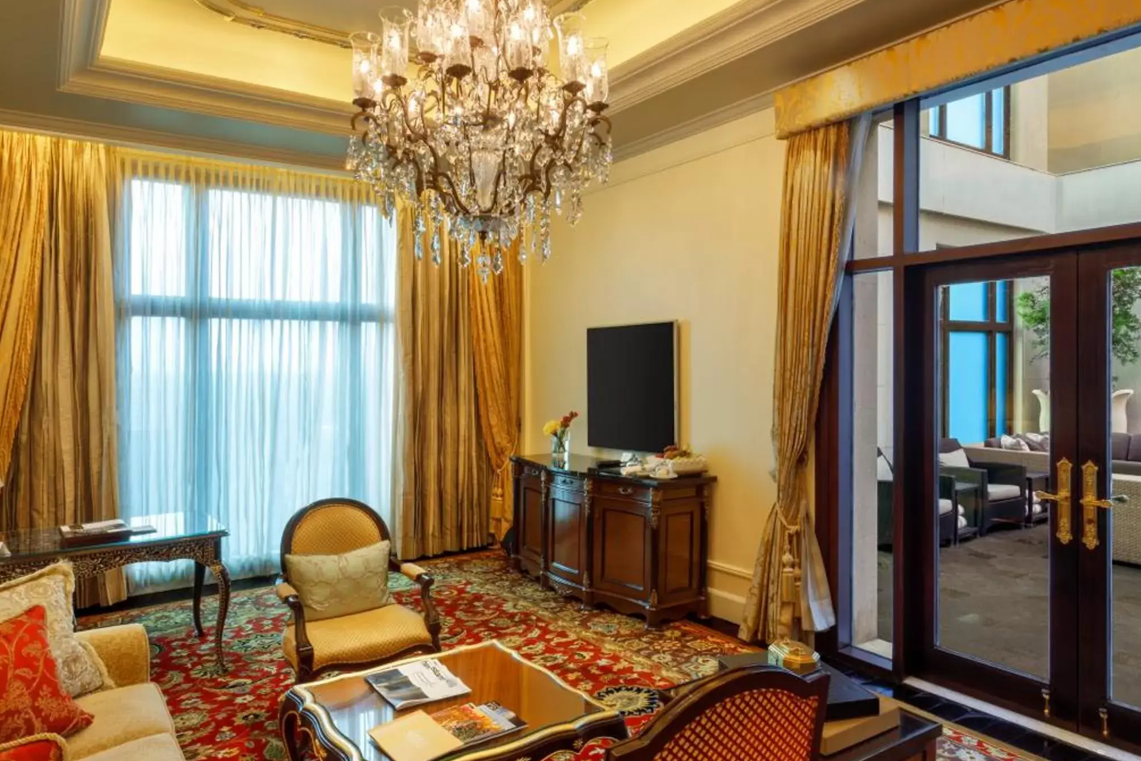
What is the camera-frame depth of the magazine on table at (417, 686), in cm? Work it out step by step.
Edge pixels: (365, 676), (470, 690)
Actual span parallel to the image plane ~ 37.4 cm
Span in the image = sqrt((470 - 365)**2 + (690 - 676)**2) = 106 px
Focal length ~ 790 px
Distance from the camera = focal length * actual span / span in the image = 790 * 37.4 / 106 = 278.7 cm
